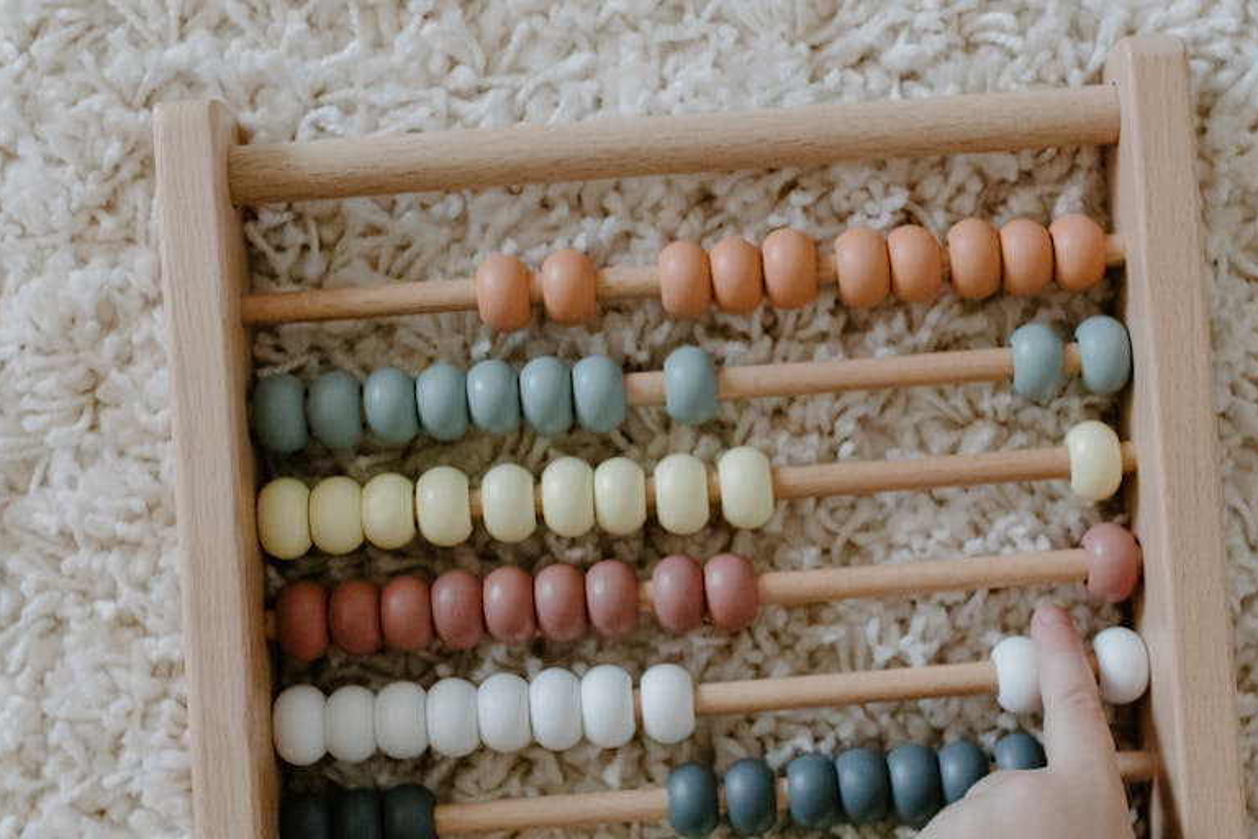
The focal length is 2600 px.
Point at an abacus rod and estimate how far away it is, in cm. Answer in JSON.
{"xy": [669, 145], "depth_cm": 65.0}
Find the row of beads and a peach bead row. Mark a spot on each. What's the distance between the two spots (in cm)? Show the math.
Row of beads: at (508, 502), depth ≈ 65.4 cm
Peach bead row: at (798, 279), depth ≈ 65.2 cm
Gap across the image ≈ 9.2 cm
Depth gap = 65.4 − 65.2 = 0.2 cm
Straight-line distance = √(gap across the image² + depth gap²) = √(9.2² + 0.2²) = 9.2 cm
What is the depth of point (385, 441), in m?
0.663
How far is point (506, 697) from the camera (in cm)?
66.1
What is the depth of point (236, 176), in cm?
65.1
